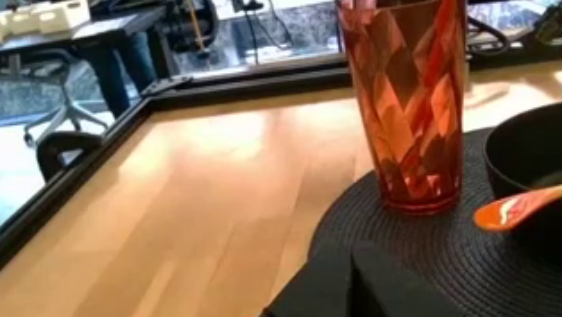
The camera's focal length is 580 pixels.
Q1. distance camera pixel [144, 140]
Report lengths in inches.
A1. About 29.3 inches.

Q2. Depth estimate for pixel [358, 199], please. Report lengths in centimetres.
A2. About 49.8 centimetres.

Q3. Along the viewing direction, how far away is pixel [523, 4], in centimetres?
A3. Pixel [523, 4] sits about 106.2 centimetres away.

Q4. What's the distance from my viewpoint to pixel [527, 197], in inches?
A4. Maybe 12.3 inches.

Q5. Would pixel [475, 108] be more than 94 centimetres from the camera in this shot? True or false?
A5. false

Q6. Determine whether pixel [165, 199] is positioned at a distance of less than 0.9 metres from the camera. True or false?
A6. true

